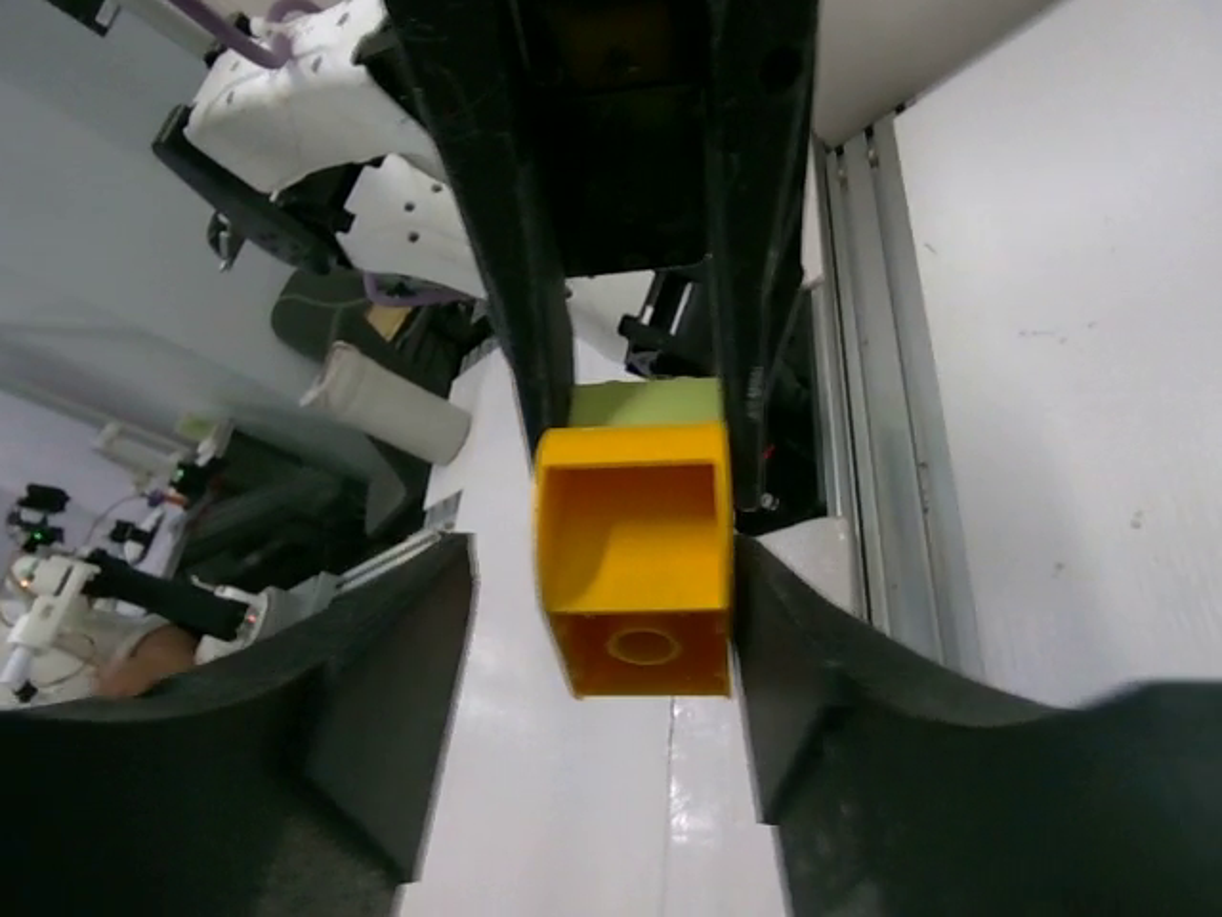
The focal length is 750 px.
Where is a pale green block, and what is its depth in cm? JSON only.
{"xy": [659, 402], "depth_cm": 15.5}
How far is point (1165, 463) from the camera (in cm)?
35.4
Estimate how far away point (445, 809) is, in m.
0.666
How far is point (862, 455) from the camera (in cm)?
49.3
